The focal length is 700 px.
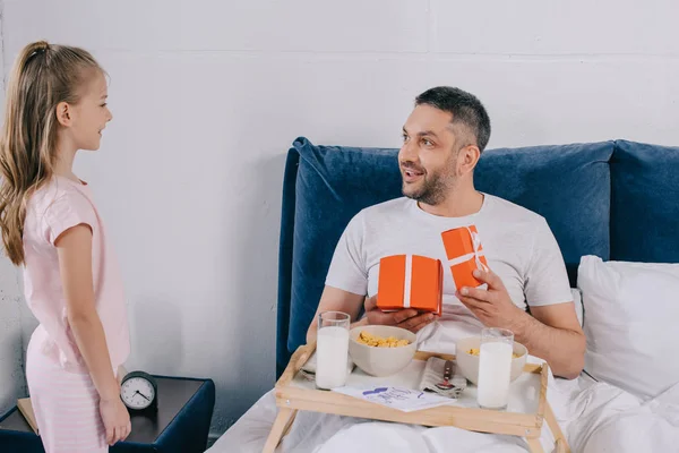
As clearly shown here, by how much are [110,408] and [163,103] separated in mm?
1095

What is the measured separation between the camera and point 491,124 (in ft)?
6.78

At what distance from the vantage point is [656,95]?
201 cm

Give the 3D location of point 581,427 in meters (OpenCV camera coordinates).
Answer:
(0.54, 0.45, 1.56)

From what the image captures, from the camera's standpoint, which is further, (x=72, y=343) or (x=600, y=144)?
(x=600, y=144)

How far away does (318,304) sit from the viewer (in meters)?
1.94

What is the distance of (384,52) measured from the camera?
6.81ft

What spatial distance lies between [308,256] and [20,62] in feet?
2.93

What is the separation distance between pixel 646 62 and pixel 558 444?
3.78ft

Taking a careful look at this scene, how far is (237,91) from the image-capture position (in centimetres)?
216

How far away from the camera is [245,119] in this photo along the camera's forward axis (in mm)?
2166

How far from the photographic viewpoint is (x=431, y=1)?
203cm

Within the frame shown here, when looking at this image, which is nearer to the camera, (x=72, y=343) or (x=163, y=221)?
(x=72, y=343)

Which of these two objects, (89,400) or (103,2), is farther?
(103,2)

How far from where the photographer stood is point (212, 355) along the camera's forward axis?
2.32m

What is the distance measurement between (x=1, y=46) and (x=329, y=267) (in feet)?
4.25

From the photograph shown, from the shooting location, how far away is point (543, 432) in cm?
140

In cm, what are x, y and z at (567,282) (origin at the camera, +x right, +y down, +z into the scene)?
(57, 14, 175)

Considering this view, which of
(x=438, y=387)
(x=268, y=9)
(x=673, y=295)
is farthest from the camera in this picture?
(x=268, y=9)

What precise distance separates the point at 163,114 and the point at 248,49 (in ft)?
1.12

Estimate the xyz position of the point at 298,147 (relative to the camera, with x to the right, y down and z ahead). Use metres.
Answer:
(-0.12, -0.22, 1.99)

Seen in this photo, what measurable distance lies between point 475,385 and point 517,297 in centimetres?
45

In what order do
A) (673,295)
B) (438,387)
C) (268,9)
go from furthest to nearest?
(268,9) > (673,295) > (438,387)
